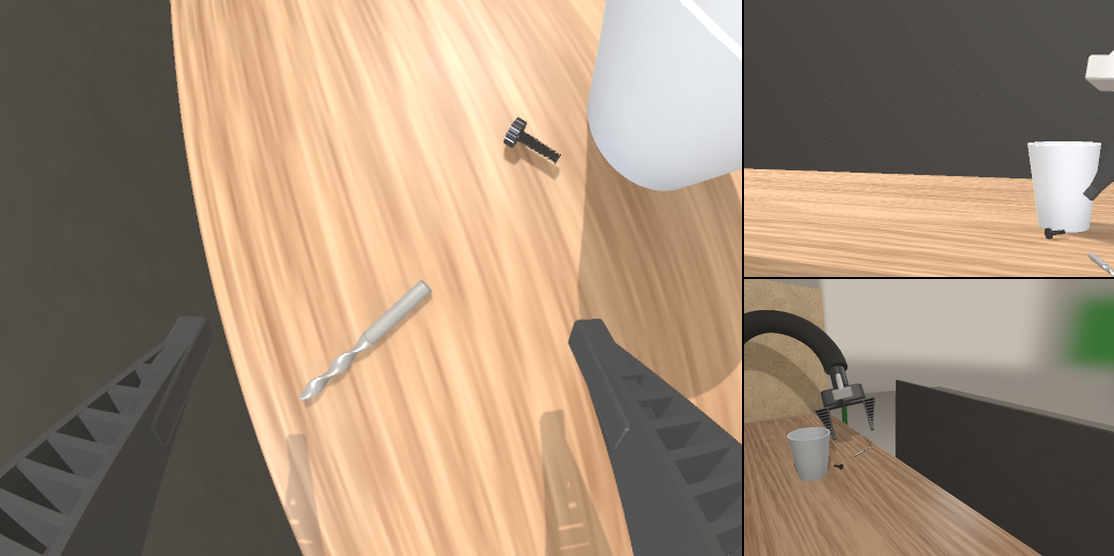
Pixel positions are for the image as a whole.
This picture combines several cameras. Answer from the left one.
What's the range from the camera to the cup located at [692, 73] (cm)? roughly 6 cm
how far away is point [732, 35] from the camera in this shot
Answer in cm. roughly 10 cm
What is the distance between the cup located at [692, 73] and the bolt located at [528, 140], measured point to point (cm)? roughly 8 cm
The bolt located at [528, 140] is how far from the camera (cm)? roughly 15 cm
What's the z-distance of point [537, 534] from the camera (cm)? roughly 14 cm
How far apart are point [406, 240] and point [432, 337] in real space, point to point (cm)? roughly 4 cm
